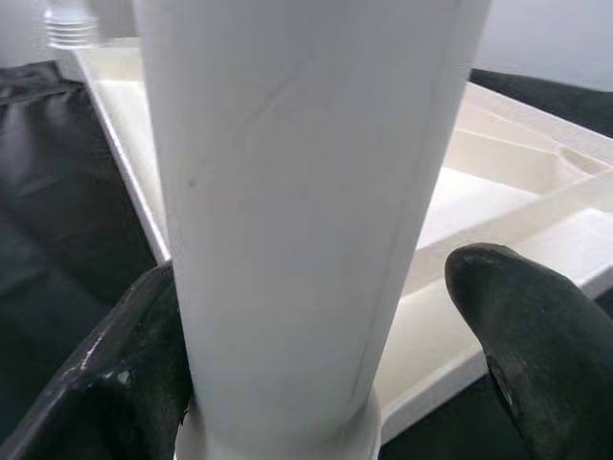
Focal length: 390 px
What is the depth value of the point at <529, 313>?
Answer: 6.9 centimeters
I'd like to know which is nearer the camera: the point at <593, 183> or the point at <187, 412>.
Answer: The point at <187, 412>
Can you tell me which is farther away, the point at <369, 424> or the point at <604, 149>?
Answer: The point at <604, 149>
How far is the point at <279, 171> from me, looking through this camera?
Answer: 4.8 centimeters
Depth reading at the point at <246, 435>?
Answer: 7.0 centimeters
